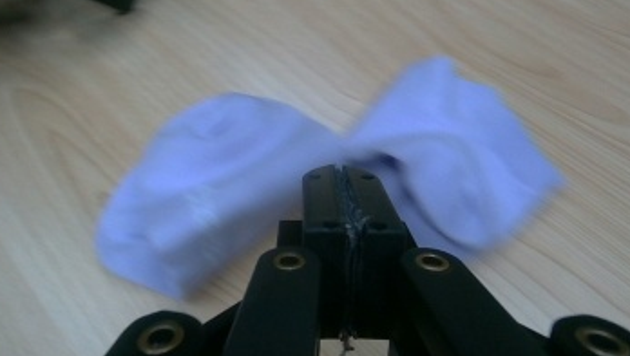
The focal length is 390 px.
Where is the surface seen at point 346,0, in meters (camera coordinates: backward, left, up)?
(-0.249, -0.020, 0.112)

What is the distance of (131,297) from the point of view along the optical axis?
0.537 ft

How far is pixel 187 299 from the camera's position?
0.16m

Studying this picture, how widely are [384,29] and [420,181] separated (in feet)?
0.39

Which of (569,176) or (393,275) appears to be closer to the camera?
(393,275)

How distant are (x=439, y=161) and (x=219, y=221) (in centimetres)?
9.3

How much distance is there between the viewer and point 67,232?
17.6 centimetres

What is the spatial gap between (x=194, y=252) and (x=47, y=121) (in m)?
0.12

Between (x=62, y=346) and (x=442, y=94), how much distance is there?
0.20 m

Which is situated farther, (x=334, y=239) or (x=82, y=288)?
(x=82, y=288)

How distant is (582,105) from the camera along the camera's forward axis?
0.22m

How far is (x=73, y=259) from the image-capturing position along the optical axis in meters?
0.17

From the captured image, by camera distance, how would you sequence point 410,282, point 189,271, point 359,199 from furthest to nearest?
point 189,271
point 359,199
point 410,282

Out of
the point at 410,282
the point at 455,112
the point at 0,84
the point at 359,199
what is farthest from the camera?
the point at 0,84

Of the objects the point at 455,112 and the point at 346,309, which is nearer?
the point at 346,309

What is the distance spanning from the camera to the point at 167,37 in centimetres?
23.1

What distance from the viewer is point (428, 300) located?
0.205ft

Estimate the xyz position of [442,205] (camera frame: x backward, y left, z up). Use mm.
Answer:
(-160, -51, -11)

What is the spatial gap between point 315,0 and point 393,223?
208 mm

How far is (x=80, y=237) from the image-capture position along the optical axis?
0.573 feet

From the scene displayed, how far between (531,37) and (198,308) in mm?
239

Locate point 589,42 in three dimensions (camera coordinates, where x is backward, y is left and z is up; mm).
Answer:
(-240, -163, 81)

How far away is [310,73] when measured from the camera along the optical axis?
0.728 feet
